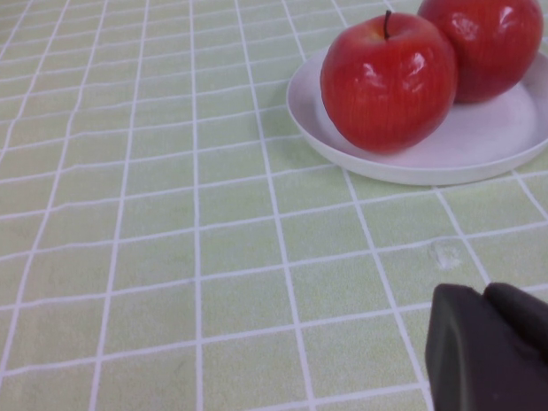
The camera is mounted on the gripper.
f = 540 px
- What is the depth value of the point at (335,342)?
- About 25.3 centimetres
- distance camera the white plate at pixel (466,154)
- About 34.4 centimetres
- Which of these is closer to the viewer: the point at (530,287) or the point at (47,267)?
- The point at (530,287)
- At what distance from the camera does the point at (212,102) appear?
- About 43.1 centimetres
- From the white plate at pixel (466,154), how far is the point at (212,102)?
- About 19.8 centimetres
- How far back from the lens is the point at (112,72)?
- About 48.7 centimetres
